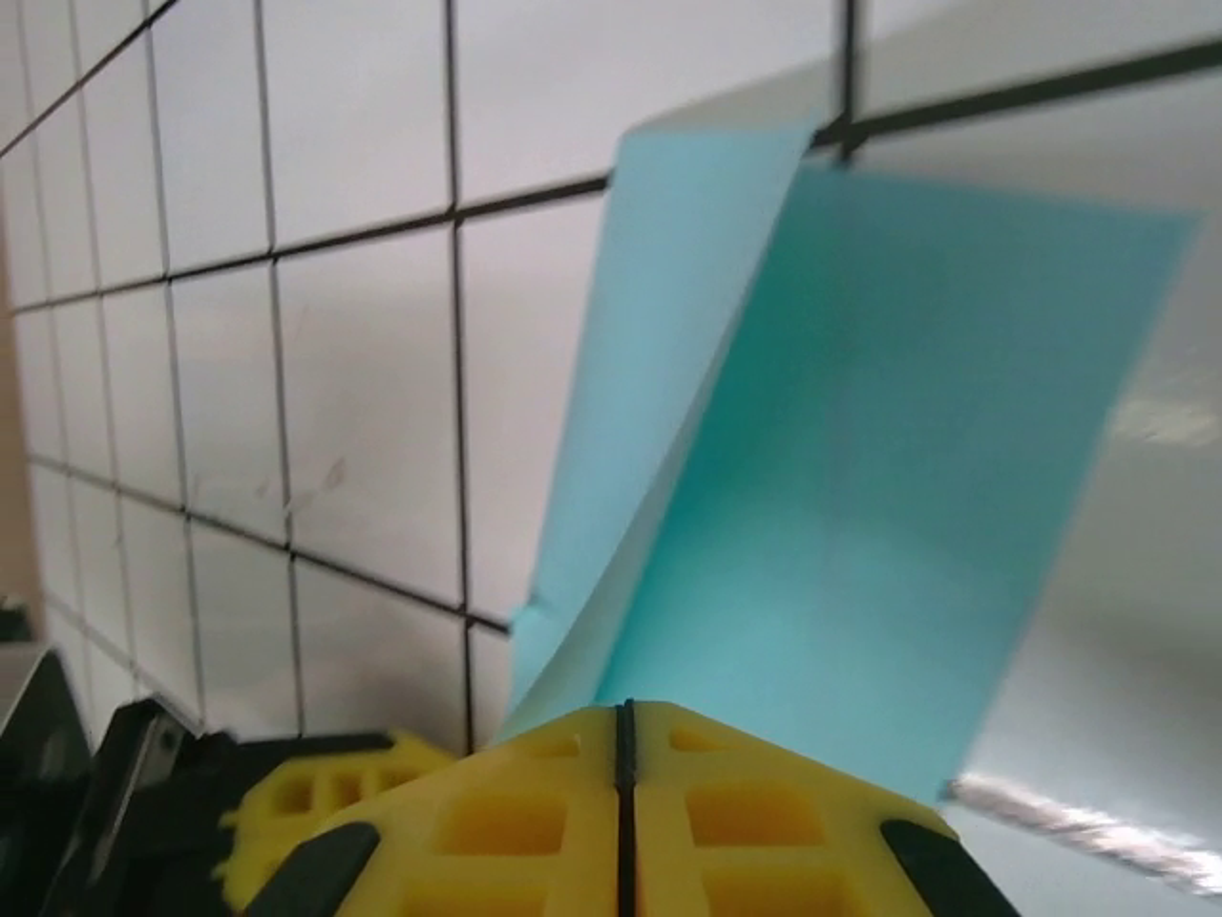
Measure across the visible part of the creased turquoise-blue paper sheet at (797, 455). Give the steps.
Real span: about 9.3 cm
Opposite edges: (577, 374), (1055, 551)
Span in the image = sqrt((1055 - 577)^2 + (551 - 374)^2) = 510 px
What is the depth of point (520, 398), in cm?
17.3
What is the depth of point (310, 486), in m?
0.247
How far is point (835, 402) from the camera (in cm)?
12.1
